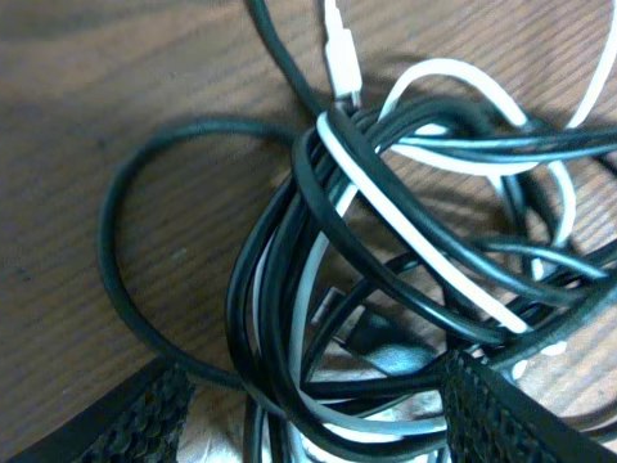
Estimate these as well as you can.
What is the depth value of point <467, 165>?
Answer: ~13.1cm.
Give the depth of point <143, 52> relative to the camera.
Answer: ~11.7cm.
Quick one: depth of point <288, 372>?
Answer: ~9.3cm.
